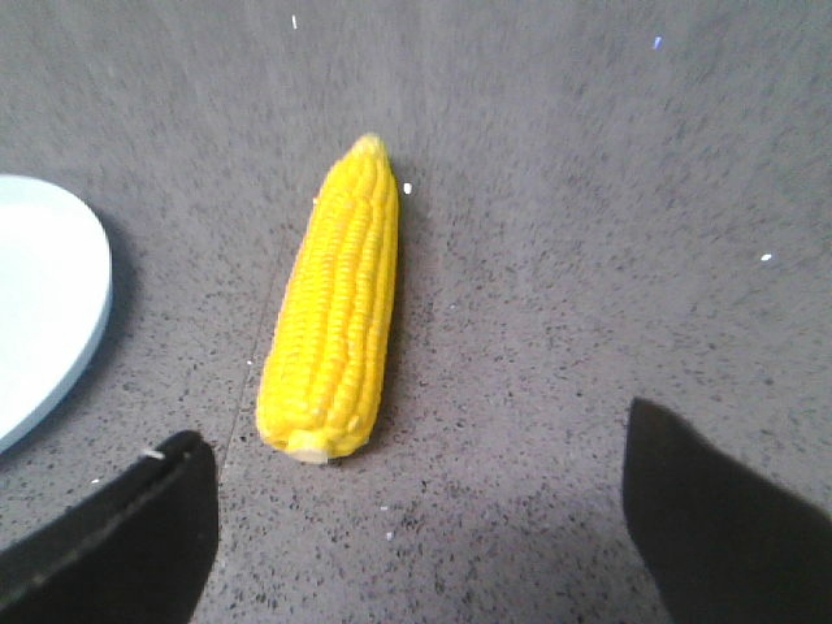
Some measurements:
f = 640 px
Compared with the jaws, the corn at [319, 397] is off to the left.
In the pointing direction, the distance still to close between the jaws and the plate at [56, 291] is 21.5 cm.
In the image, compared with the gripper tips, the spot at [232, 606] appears lower.
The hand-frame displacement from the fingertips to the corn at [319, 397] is 3.9 cm to the left, 5.1 cm down and 11.7 cm forward.
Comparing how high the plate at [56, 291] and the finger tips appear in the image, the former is higher.
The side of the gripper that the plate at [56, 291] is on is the left.
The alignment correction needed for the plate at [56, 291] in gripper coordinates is 18.9 cm to the left and 4.4 cm down.
